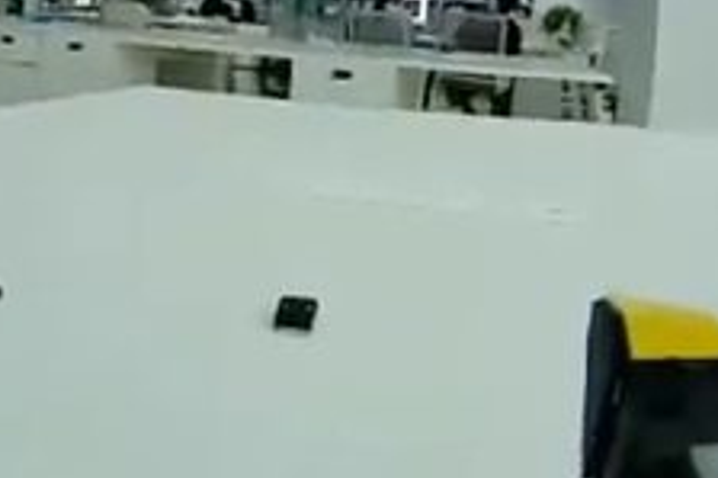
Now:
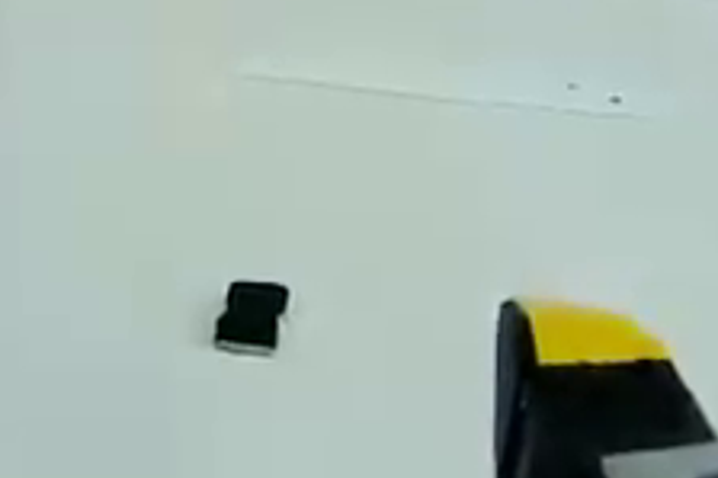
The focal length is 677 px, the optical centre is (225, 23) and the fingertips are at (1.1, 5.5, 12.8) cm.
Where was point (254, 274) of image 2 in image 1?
[296, 292]
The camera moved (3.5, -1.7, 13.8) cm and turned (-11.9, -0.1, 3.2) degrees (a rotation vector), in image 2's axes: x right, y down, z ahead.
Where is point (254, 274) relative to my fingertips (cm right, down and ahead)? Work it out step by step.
In image 1: (296, 292)
Lens distortion: too large to triangulate
Depth by eye ~ 23.3 cm
Right of the camera ~ 1.1 cm
Down from the camera ~ 9.1 cm
Offset = (right, down, depth) - fingertips = (1.1, 9.1, 23.3) - (1.1, 5.5, 12.8) = (0.0, 3.6, 10.5) cm
Between the fingers? no
